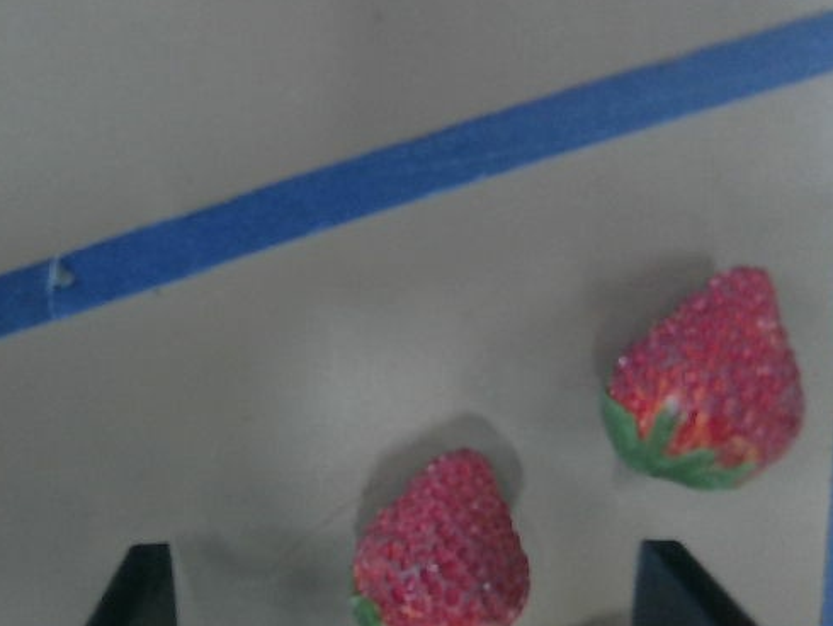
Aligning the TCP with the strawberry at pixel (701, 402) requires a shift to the right.
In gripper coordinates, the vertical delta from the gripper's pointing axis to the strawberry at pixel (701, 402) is 1.6 inches up.
